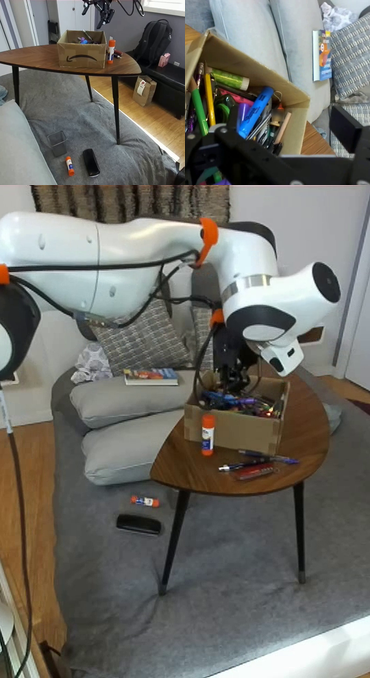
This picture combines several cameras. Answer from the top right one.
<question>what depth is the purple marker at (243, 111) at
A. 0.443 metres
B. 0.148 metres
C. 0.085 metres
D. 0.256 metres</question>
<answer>D</answer>
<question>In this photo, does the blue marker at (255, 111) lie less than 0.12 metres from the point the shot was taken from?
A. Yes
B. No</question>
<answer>B</answer>
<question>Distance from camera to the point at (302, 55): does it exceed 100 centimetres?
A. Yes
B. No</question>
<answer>B</answer>
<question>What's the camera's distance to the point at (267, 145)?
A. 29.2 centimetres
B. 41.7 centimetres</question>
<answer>A</answer>
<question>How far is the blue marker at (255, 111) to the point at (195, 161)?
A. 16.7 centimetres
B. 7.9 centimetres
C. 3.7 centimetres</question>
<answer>A</answer>
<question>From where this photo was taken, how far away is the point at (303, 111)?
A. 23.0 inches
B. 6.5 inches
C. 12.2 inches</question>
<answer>C</answer>
